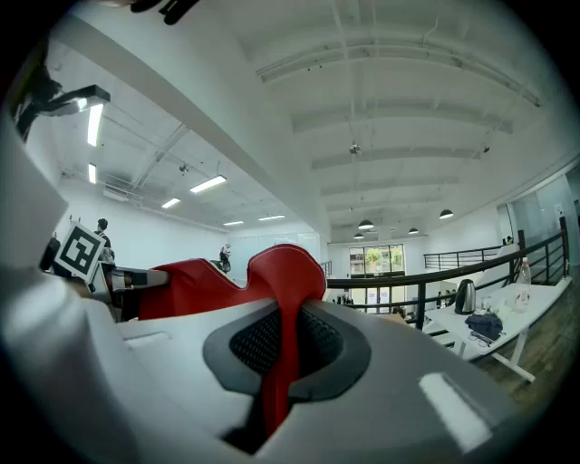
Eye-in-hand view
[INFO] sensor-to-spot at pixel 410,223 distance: 5.6 m
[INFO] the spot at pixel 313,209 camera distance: 3.8 m
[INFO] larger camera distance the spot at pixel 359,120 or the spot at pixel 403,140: the spot at pixel 403,140
